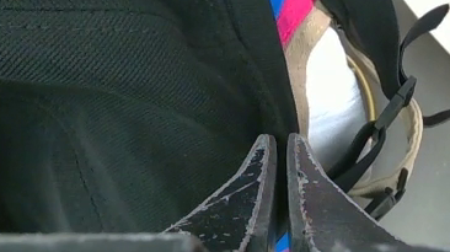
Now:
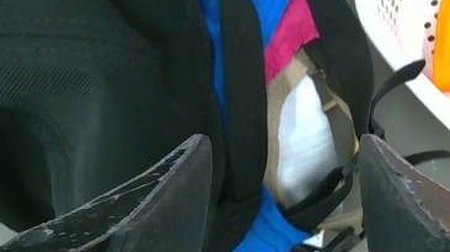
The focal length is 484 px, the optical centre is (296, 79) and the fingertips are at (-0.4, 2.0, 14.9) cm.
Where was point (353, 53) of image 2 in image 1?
[372, 1]
